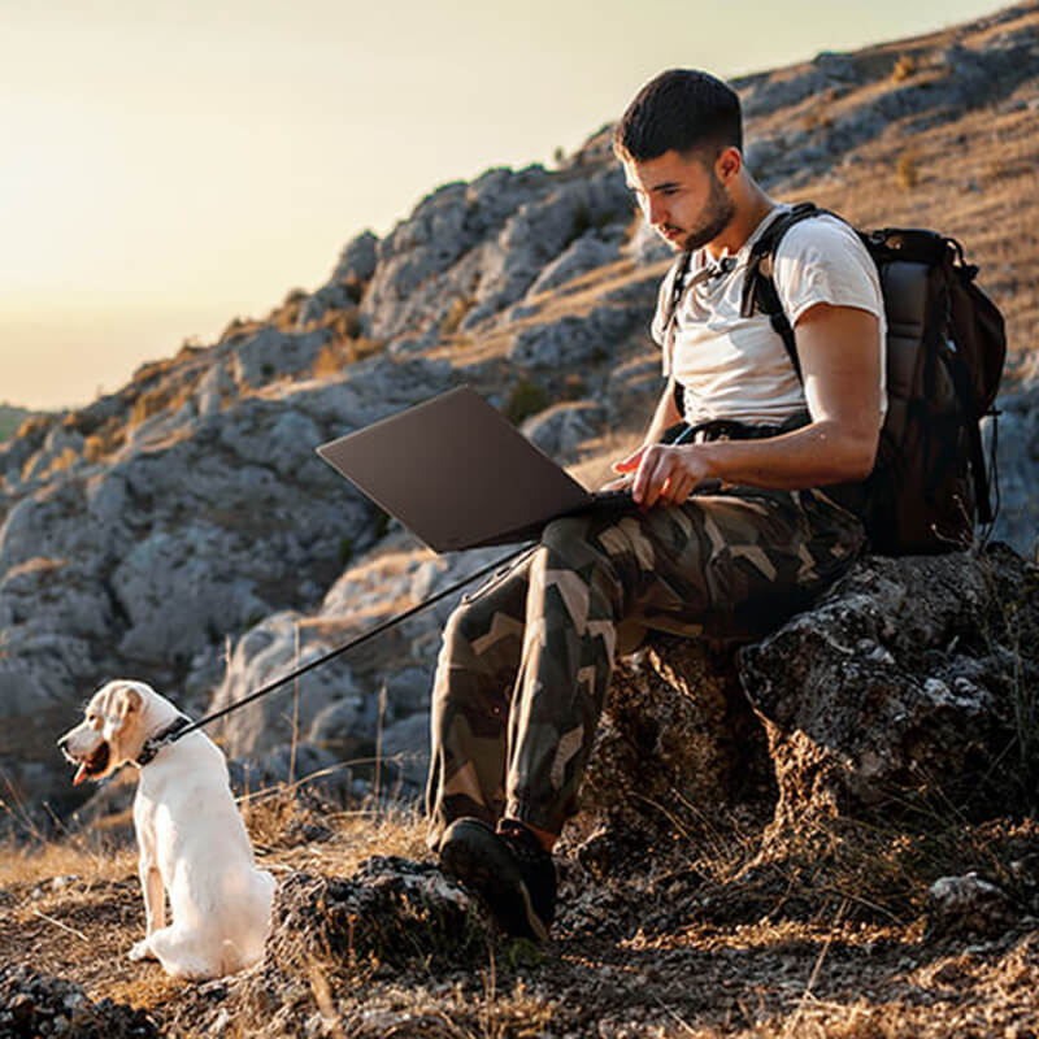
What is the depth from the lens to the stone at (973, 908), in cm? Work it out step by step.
Opposite edges: (927, 904), (1018, 904)
Physical size across the view: about 20.6 cm
Size in pixels = 1018 - 927 = 91 px
Focal length: about 1210 px
Depth = focal length * physical size / size in pixels = 1210 * 20.6 / 91 = 273.9 cm
